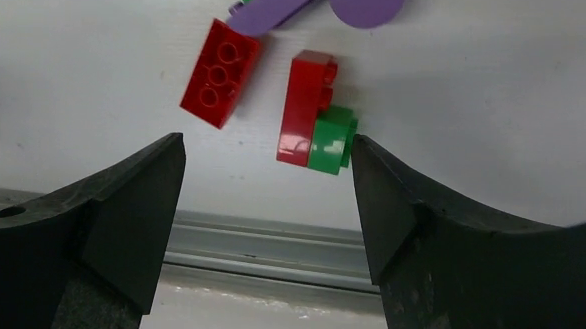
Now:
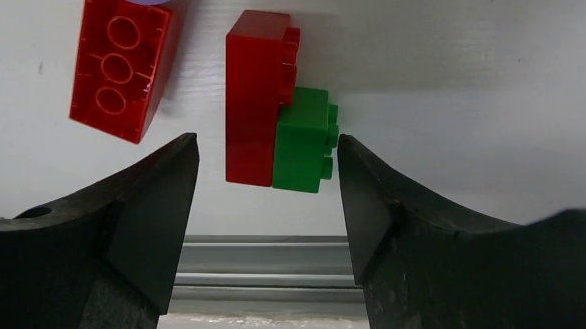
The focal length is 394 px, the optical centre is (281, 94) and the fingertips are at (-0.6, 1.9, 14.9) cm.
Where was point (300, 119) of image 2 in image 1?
[331, 120]
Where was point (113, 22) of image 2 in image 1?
[222, 46]
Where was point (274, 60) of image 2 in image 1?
[319, 78]
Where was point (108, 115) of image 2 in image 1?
[205, 107]
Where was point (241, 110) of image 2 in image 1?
[294, 107]
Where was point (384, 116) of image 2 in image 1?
[391, 133]
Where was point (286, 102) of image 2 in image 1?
[323, 107]
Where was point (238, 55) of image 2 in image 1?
[296, 73]
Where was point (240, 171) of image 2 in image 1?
[286, 153]
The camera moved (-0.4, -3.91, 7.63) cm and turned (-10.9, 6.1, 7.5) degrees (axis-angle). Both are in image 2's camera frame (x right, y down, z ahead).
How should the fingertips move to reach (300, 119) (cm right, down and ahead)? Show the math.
Same point in image 1: (331, 120)
Lens distortion: small
Without the rotation = (331, 120) rotated by (10.9, -6.1, -7.5) degrees = (287, 41)
Disparity in y = 41 − 119 = -78 px
Pixels from centre = 41 − 94 = -53 px
Depth = (focal length × move down − pixels from centre × move ahead) / disparity = (394 × (-3.91) − (-53) × 7.63) / (-78) = (-1540.54 − (-404.39)) / (-78) = -1136.15 / (-78) = 14.6 cm
Right of the camera = (x − centre x) × depth / focal length = (300 − 281) × 14.6 / 394 = 0.7 cm
Down from the camera = (y − centre y) × depth / focal length = (119 − 94) × 14.6 / 394 = 0.9 cm
From the fingertips = (right, down, depth) − fingertips = (0.7, 0.9, 14.6) − (-0.6, 1.9, 14.9) = (1.3, -1.0, -0.3) cm
Would closing now pinch that exact spot? maybe
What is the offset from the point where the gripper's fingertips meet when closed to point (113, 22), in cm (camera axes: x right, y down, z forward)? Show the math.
Same point in image 1: (222, 46)
Lens distortion: small
Without the rotation = (222, 46) rotated by (10.9, -6.1, -7.5) degrees = (164, -23)
Disparity in x = 164 − 113 = 51 px
Pixels from centre = 164 − 281 = -117 px
Depth = (focal length × move right − pixels from centre × move ahead) / disparity = (394 × (-0.4) − (-117) × 7.63) / 51 = (-157.6 − (-892.71)) / 51 = 735.11 / 51 = 14.4 cm
Right of the camera = (x − centre x) × depth / focal length = (113 − 281) × 14.4 / 394 = -6.1 cm
Down from the camera = (y − centre y) × depth / focal length = (22 − 94) × 14.4 / 394 = -2.6 cm
From the fingertips = (right, down, depth) − fingertips = (-6.1, -2.6, 14.4) − (-0.6, 1.9, 14.9) = (-5.5, -4.5, -0.5) cm
Would closing now pinch that exact spot? no
